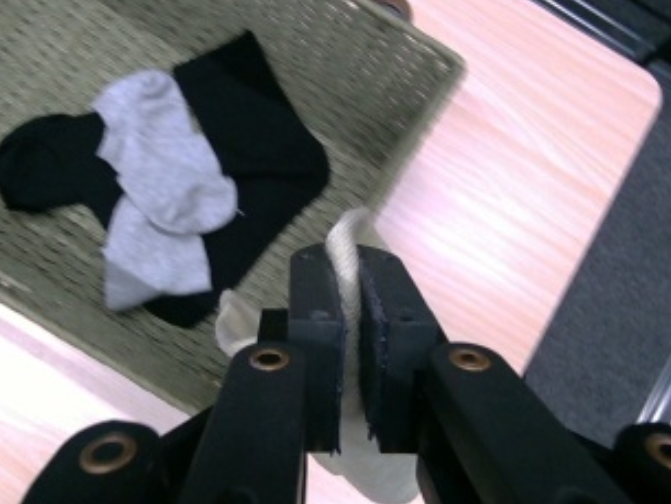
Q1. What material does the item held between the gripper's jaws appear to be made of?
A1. Soft fabric

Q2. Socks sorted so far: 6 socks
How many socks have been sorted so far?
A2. 6 socks

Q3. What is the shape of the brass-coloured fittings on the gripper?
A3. Round

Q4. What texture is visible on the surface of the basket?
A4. A woven texture

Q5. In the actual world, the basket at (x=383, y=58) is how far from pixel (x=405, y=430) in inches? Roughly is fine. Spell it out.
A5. Eleven inches

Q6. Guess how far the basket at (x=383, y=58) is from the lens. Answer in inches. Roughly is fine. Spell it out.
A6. Thirteen inches

